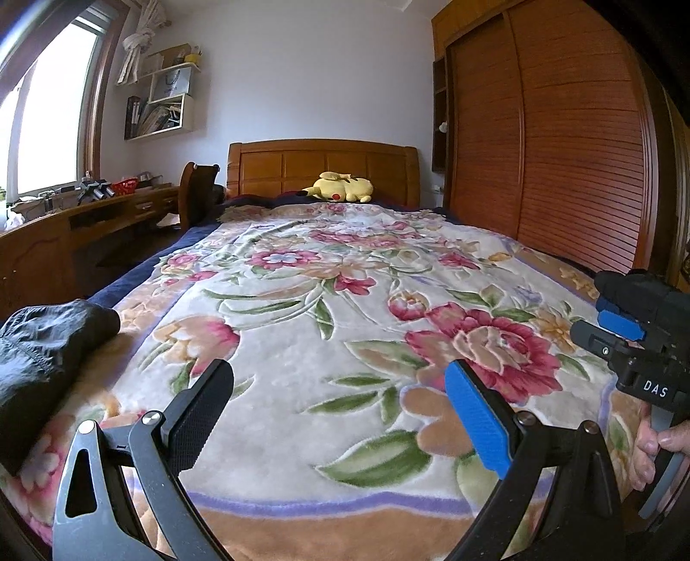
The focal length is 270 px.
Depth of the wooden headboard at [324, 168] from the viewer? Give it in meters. It's about 1.69 m away.
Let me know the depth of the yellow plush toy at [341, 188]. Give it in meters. 1.56 m, roughly.
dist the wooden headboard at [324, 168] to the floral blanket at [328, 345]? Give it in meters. 1.62 m
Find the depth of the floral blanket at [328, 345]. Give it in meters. 0.35 m, roughly.
